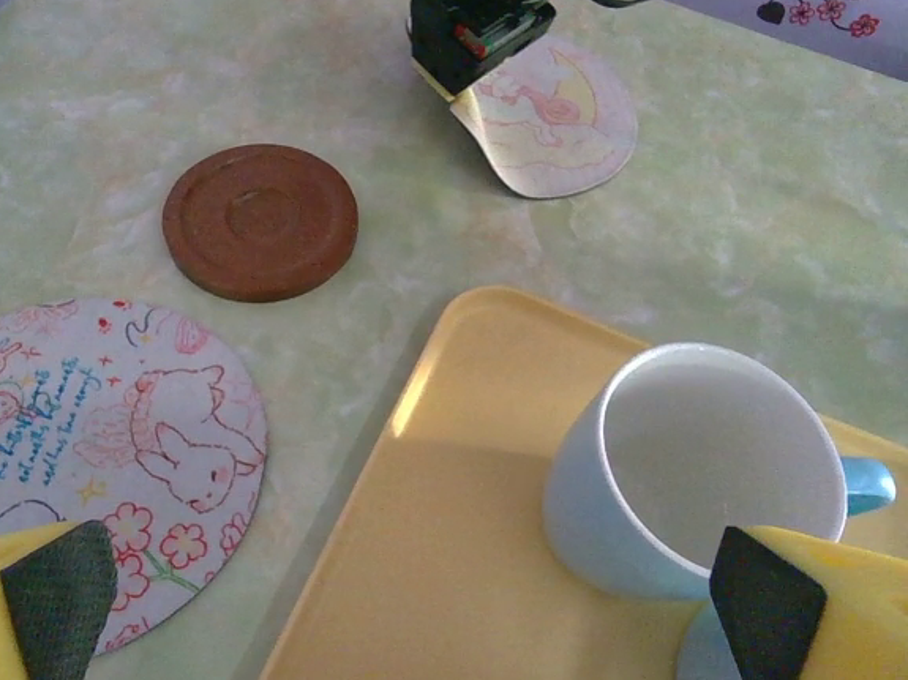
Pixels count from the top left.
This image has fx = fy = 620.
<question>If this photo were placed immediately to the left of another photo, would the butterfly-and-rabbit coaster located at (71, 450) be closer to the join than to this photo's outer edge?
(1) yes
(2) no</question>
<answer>2</answer>
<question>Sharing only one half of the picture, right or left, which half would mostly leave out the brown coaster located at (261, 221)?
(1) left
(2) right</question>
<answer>2</answer>
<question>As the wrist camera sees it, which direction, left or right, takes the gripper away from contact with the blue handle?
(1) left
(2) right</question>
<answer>1</answer>
